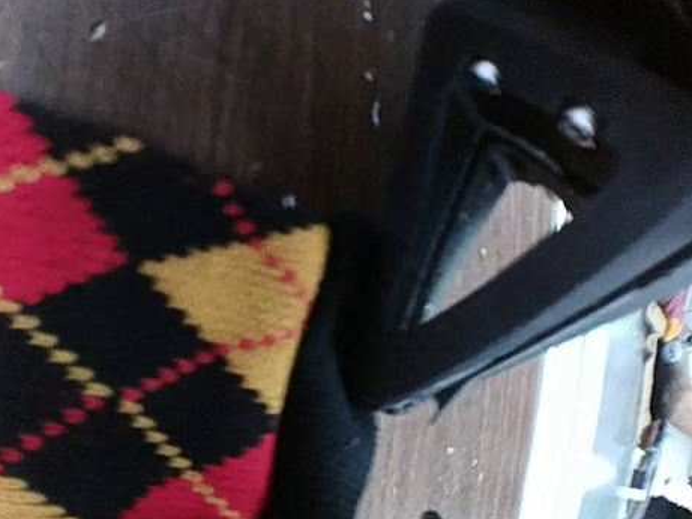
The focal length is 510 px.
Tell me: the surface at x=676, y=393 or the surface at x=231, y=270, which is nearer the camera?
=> The surface at x=231, y=270
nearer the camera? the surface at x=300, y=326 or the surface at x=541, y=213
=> The surface at x=300, y=326
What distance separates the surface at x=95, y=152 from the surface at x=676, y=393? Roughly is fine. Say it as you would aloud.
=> Thirty-one inches
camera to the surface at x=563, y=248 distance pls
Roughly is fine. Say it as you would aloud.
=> Three inches
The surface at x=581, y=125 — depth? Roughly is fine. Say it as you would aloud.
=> Three inches
